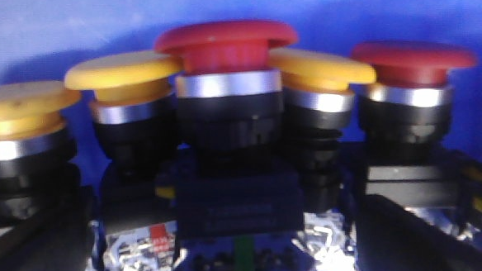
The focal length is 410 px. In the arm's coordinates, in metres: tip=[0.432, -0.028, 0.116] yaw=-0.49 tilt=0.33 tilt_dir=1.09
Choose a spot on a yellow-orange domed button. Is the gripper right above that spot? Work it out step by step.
Yellow-orange domed button: pixel (125, 78)
Where the gripper would land: (217, 248)
Offset right in the image ≈ -0.026 m
Offset up in the image ≈ 0.047 m
Image right, in the arm's axes = (cos(yaw), sin(yaw)) = (cos(-0.49), sin(-0.49)) = (0.882, -0.471)
Image up, in the arm's axes = (-sin(yaw), cos(yaw)) = (0.471, 0.882)
Move = offset right × image right + offset up × image up = -0.026 × (0.882, -0.471) + 0.047 × (0.471, 0.882) = (-0.001, 0.054) m
New position = tip + move = (0.432, -0.028) + (-0.001, 0.054) = (0.431, 0.026) m
Length of the move = √((-0.001)² + 0.054²) = 0.054 m
Lined up (within 0.02 m)? 0.054 ≥ 0.02, so no
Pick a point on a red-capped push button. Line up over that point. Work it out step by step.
Red-capped push button: pixel (235, 45)
Where the gripper would land: (217, 248)
Offset right in the image ≈ 0.002 m
Offset up in the image ≈ 0.054 m
Image right, in the arm's axes = (cos(yaw), sin(yaw)) = (cos(-0.49), sin(-0.49)) = (0.882, -0.471)
Image up, in the arm's axes = (-sin(yaw), cos(yaw)) = (0.471, 0.882)
Move = offset right × image right + offset up × image up = 0.002 × (0.882, -0.471) + 0.054 × (0.471, 0.882) = (0.027, 0.047) m
New position = tip + move = (0.432, -0.028) + (0.027, 0.047) = (0.459, 0.019) m
Length of the move = √(0.027² + 0.047²) = 0.054 m
Lined up to begin with (within 0.02 m)? 0.054 ≥ 0.02, so no
